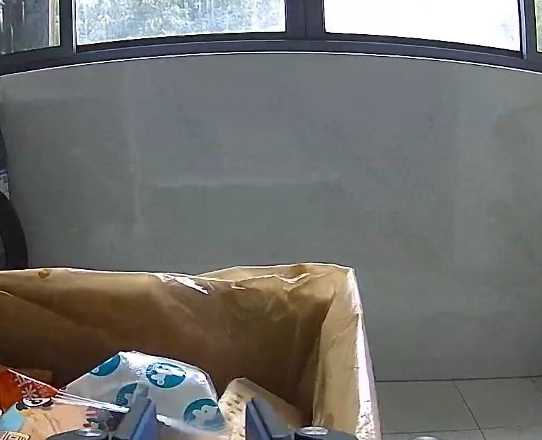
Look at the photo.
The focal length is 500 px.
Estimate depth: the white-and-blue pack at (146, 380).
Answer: roughly 7.3 in
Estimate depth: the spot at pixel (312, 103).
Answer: roughly 54.2 in
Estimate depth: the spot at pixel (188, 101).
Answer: roughly 54.1 in
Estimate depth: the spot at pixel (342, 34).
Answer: roughly 57.9 in
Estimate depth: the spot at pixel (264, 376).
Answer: roughly 11.7 in
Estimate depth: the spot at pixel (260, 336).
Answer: roughly 11.7 in
